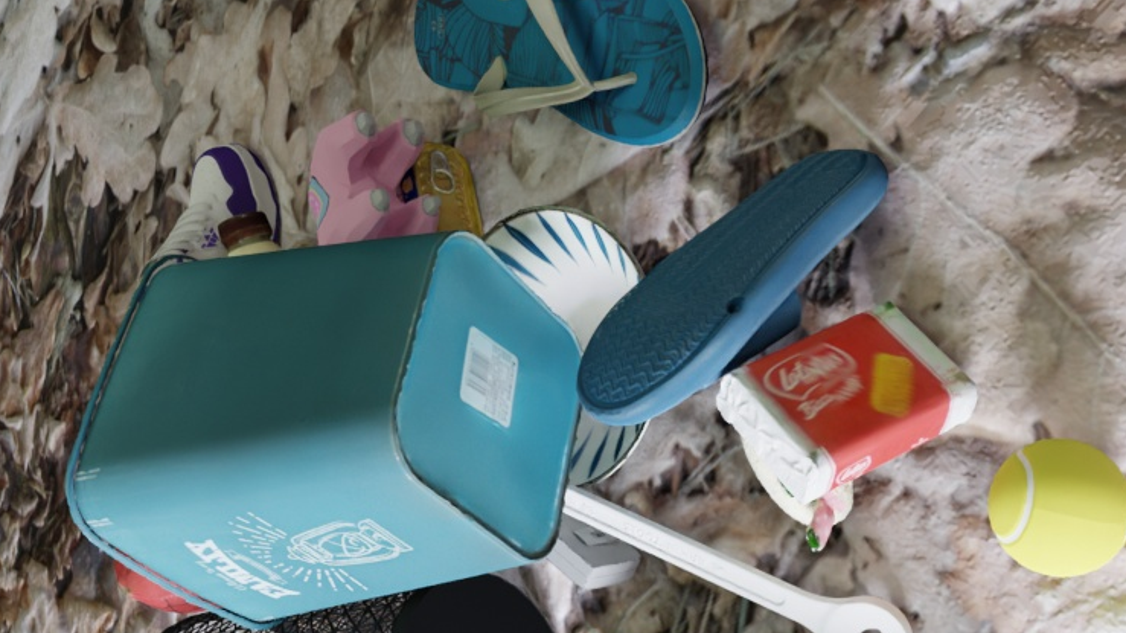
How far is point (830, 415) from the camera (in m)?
0.704
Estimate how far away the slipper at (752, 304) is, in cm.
76.0
